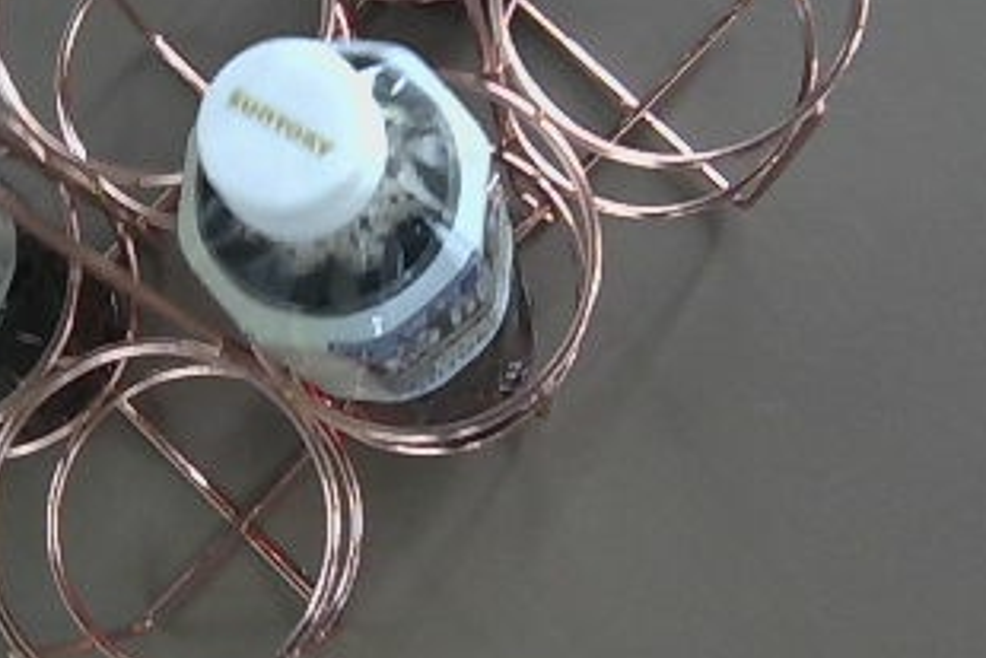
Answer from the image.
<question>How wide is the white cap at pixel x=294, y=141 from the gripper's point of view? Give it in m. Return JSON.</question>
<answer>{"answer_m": 0.032}</answer>
